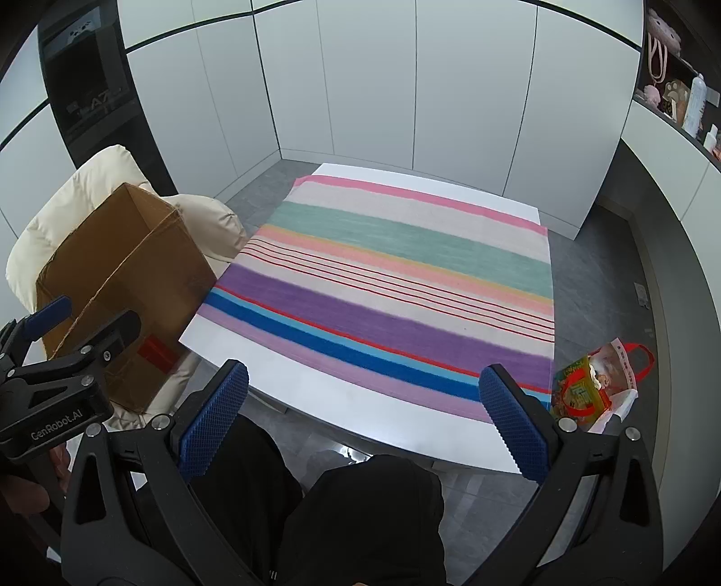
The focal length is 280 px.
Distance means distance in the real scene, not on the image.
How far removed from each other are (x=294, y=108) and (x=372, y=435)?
162.0 cm

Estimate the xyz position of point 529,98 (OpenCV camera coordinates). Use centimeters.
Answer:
(65.8, -73.0, 75.7)

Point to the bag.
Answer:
(597, 383)

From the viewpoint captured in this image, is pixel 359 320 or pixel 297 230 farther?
pixel 297 230

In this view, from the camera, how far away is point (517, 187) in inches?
43.10

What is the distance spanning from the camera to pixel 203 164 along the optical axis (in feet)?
3.818

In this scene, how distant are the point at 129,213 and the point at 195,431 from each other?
0.615 m

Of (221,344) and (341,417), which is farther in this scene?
(221,344)

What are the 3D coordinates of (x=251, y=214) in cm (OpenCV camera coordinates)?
(-56.6, -35.6, 131.4)

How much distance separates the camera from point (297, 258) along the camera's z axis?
18.40 inches

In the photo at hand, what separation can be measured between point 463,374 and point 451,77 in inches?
44.20

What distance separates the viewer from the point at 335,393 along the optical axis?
32.7 cm

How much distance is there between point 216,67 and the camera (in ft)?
3.007

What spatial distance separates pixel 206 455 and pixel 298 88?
1.619 meters

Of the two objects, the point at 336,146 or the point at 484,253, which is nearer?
the point at 484,253

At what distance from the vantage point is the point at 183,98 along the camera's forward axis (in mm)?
863

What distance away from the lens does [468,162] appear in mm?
1134

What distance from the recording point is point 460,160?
114.8cm
